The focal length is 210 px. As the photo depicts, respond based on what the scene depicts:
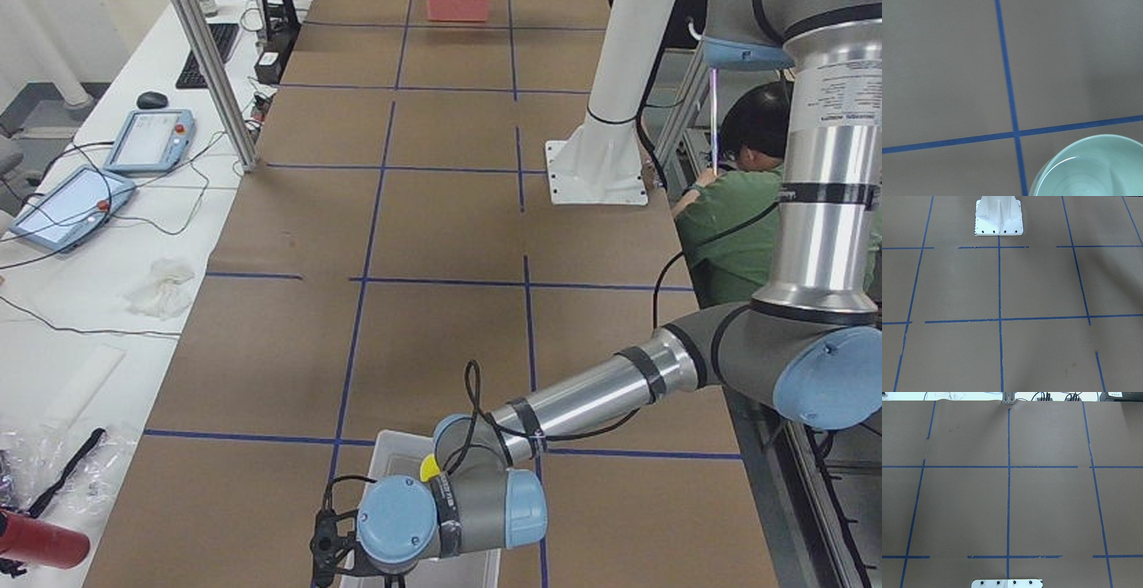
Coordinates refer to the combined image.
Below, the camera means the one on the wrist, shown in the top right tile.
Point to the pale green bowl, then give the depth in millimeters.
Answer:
(1097, 176), 219 millimeters

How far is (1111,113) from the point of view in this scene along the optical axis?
32.3 centimetres

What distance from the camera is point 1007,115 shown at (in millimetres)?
320

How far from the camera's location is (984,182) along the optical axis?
1.010 ft

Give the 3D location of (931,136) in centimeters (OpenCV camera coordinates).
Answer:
(-12.0, 5.6, 31.8)

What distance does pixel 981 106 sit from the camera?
0.322 metres

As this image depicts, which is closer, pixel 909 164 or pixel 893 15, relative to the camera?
pixel 909 164

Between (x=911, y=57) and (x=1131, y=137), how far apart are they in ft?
1.164

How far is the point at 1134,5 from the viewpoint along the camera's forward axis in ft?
1.134

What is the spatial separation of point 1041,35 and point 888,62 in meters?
0.240

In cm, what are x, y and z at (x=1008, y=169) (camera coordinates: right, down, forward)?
(-0.6, 10.4, 31.0)

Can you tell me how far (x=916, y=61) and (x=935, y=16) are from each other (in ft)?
0.251

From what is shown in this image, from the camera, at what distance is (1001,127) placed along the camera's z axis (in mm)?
318

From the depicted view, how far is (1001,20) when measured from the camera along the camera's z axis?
1.113 ft

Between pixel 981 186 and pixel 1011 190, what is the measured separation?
0.141 feet

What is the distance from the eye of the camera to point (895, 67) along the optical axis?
332 mm
